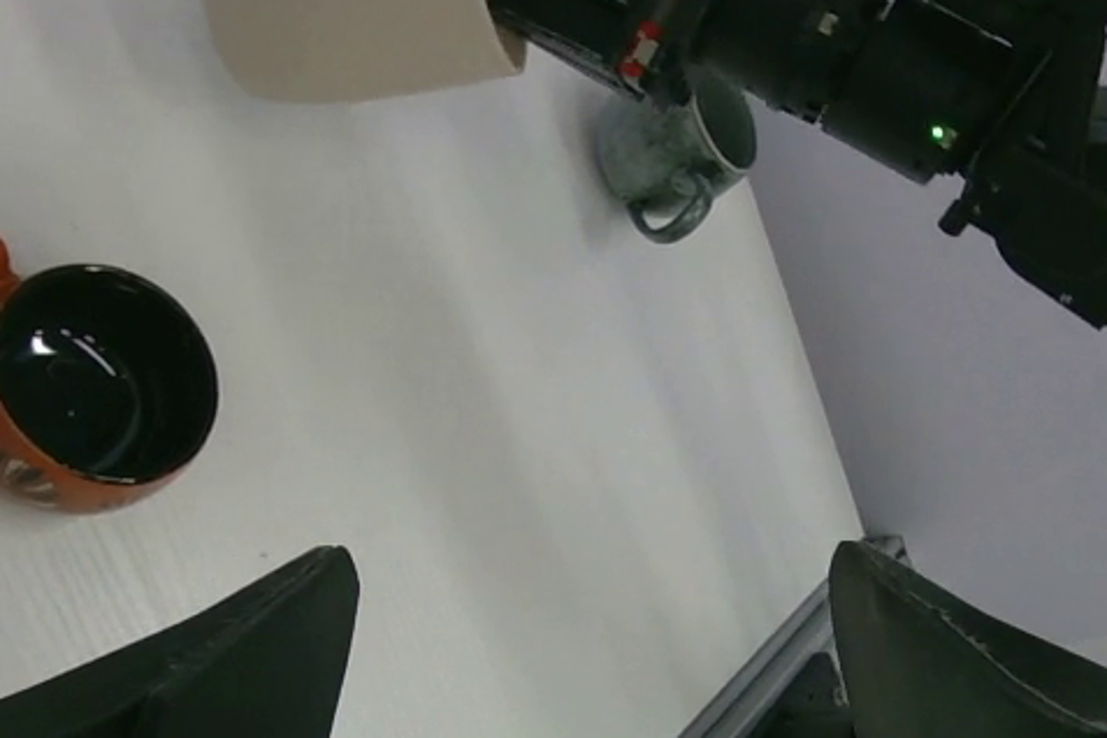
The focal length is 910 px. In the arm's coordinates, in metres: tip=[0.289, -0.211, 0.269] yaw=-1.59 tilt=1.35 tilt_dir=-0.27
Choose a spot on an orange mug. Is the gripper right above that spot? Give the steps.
Orange mug: pixel (77, 384)
Spot straight below the gripper: (52, 683)
Gap right in the image ~ -0.018 m (measured parallel to the ground, though from here the point appears right of the landing spot)
Gap up in the image ~ 0.102 m
Image right, in the arm's axes = (cos(yaw), sin(yaw)) = (cos(-1.59), sin(-1.59)) = (-0.019, -1.000)
Image up, in the arm's axes = (-sin(yaw), cos(yaw)) = (1.000, -0.019)
Move = gap right * image right + gap up * image up = -0.018 * (-0.019, -1.000) + 0.102 * (1.000, -0.019) = (0.102, 0.016) m
Target = tip + move = (0.289, -0.211) + (0.102, 0.016) = (0.391, -0.195) m
Length of the move = sqrt(0.102**2 + 0.016**2) = 0.103 m
Lined up (within 0.02 m)? 0.103 >= 0.02, so no
